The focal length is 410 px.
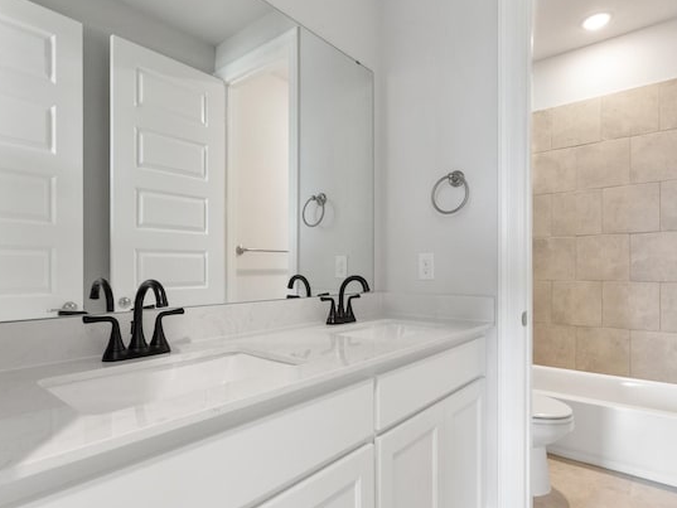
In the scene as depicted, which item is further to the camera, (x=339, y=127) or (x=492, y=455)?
(x=339, y=127)

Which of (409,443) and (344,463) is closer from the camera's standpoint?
(344,463)

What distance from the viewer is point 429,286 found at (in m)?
1.68

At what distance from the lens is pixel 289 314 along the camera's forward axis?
1.46 meters

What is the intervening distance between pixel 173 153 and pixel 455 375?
1.09 m

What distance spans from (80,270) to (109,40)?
582mm

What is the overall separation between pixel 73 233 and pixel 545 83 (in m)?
3.14

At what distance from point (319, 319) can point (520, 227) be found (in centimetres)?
83

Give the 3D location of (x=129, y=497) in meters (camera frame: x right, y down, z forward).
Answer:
(-0.27, 0.32, 0.55)

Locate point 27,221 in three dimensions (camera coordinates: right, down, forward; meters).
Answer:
(-0.67, -0.07, 0.93)

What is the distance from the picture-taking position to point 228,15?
130 cm

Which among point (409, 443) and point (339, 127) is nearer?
point (409, 443)

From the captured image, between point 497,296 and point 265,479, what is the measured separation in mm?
1090

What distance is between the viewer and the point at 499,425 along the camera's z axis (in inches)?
57.9

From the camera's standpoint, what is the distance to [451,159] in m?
1.62

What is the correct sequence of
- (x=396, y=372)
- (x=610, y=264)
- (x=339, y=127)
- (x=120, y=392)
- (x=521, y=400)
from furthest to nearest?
(x=610, y=264), (x=339, y=127), (x=521, y=400), (x=396, y=372), (x=120, y=392)

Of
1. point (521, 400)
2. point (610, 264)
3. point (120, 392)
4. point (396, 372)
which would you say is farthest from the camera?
point (610, 264)

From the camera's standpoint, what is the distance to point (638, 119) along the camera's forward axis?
2.52 meters

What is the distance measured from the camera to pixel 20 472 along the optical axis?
1.48ft

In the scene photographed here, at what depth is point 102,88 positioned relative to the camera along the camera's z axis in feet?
3.46

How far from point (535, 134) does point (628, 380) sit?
6.02ft

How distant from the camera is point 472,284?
1561 millimetres

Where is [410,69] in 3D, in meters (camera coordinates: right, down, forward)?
(0.32, -0.81, 1.77)
